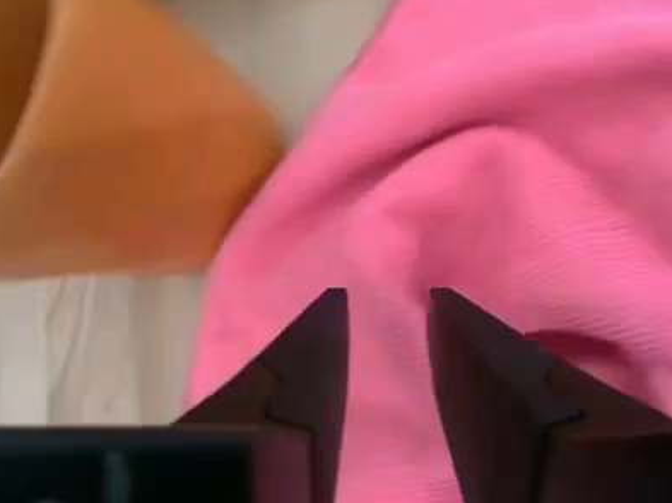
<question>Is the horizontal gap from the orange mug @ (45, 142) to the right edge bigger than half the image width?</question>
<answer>yes</answer>
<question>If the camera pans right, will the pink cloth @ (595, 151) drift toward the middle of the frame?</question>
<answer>yes</answer>
